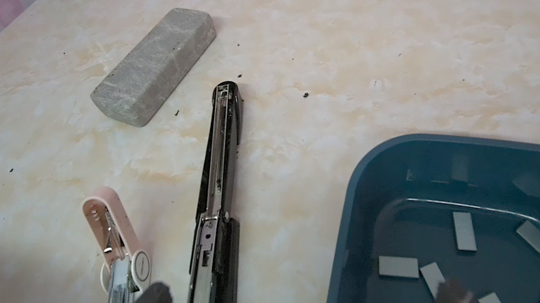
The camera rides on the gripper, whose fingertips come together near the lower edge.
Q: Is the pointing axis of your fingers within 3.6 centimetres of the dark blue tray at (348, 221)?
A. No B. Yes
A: A
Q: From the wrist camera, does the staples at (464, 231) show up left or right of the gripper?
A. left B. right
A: B
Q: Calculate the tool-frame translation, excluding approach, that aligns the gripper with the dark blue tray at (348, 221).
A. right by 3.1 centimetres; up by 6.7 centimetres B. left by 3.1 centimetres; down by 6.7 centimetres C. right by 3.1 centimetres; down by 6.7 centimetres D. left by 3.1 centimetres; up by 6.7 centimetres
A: C
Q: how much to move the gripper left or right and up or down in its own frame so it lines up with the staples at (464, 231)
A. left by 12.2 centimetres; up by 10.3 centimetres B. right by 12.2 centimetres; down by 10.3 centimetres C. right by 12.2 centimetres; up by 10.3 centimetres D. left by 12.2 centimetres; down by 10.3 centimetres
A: B
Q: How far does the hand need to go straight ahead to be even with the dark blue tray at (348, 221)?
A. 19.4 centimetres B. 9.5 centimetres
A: B
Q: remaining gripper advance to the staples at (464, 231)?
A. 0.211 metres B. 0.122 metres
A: B
